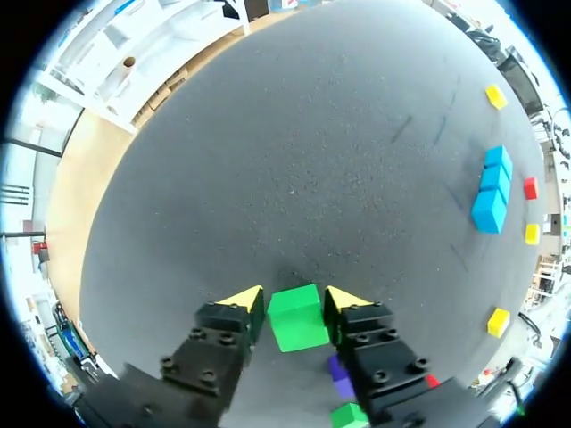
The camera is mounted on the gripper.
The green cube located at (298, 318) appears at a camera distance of 9.2 cm.
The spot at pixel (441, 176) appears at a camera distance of 12.3 cm.
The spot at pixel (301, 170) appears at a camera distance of 12.2 cm.
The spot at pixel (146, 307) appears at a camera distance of 11.9 cm.
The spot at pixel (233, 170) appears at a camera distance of 12.2 cm.
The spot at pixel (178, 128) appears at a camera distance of 12.1 cm.
